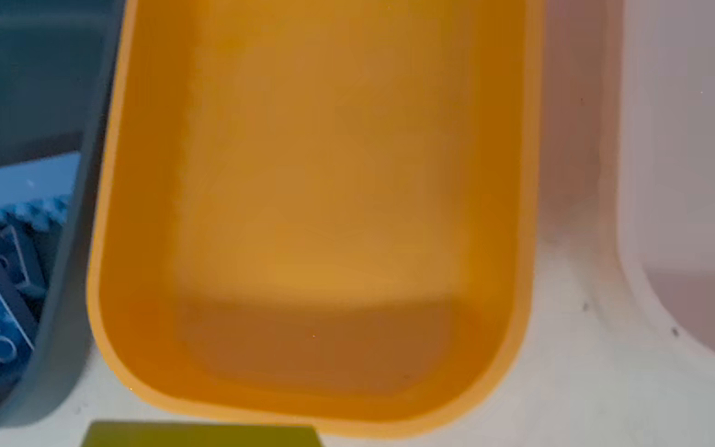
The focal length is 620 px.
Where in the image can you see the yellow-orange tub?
[309, 407]

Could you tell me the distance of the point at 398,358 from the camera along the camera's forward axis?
28.3cm

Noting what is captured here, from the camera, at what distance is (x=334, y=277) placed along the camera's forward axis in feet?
0.969

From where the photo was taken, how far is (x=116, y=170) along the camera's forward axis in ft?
0.820

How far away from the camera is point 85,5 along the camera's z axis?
0.338 m

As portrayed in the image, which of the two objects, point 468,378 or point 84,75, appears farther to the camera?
point 84,75

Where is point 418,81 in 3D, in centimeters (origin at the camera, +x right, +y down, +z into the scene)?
(2.3, -6.0, 32.5)

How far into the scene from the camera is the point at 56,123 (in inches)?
12.98

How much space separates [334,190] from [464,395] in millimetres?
124

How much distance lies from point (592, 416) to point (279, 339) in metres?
0.130

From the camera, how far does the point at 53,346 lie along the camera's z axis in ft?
0.766

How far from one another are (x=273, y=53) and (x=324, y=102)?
0.125 feet

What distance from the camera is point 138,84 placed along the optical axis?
10.67 inches

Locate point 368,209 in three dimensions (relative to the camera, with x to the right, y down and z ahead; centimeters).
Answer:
(0.2, -0.5, 30.5)

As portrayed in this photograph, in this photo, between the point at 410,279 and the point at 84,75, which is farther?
the point at 84,75

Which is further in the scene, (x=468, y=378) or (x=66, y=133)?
(x=66, y=133)

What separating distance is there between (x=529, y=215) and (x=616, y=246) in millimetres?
27

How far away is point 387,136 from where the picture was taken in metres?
0.317
